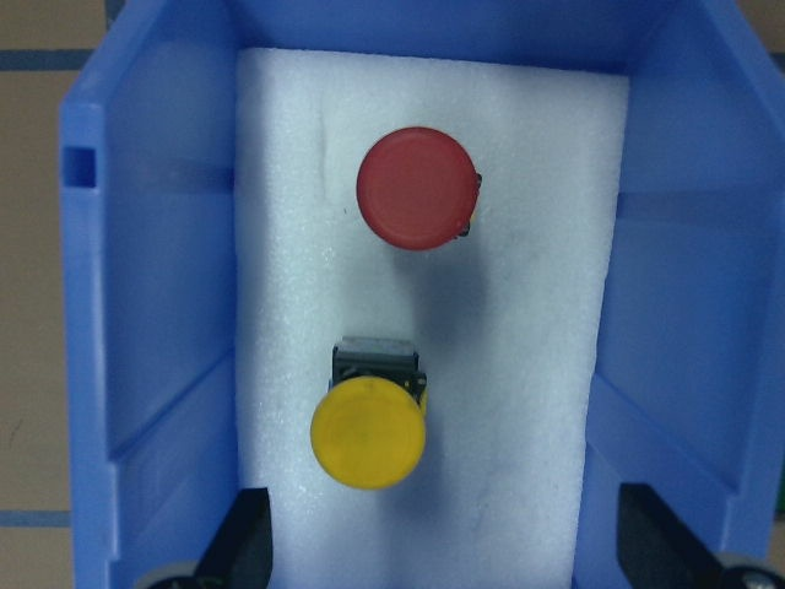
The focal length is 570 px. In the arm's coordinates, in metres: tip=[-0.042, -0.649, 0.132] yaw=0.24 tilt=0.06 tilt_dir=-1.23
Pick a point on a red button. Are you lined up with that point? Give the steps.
Red button: pixel (416, 187)
Going straight down, the gripper lands at: (430, 444)
Offset right in the image ≈ -0.005 m
Offset up in the image ≈ 0.088 m
Image right, in the arm's axes = (cos(yaw), sin(yaw)) = (cos(0.24), sin(0.24)) = (0.971, 0.238)
Image up, in the arm's axes = (-sin(yaw), cos(yaw)) = (-0.238, 0.971)
Move = offset right × image right + offset up × image up = -0.005 × (0.971, 0.238) + 0.088 × (-0.238, 0.971) = (-0.026, 0.084) m
New position = tip + move = (-0.042, -0.649) + (-0.026, 0.084) = (-0.068, -0.565) m
Distance to move = √((-0.026)² + 0.084²) = 0.088 m
Lined up (within 0.02 m)? 0.088 ≥ 0.02, so no
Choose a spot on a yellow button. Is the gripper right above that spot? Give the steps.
Yellow button: pixel (369, 432)
Going straight down, the gripper lands at: (430, 444)
Offset right in the image ≈ -0.021 m
Offset up in the image ≈ 0.005 m
Image right, in the arm's axes = (cos(yaw), sin(yaw)) = (cos(0.24), sin(0.24)) = (0.971, 0.238)
Image up, in the arm's axes = (-sin(yaw), cos(yaw)) = (-0.238, 0.971)
Move = offset right × image right + offset up × image up = -0.021 × (0.971, 0.238) + 0.005 × (-0.238, 0.971) = (-0.022, 0.000) m
New position = tip + move = (-0.042, -0.649) + (-0.022, 0.000) = (-0.064, -0.649) m
Distance to move = √((-0.022)² + 0.000²) = 0.022 m
Lined up (within 0.02 m)? 0.022 ≥ 0.02, so no
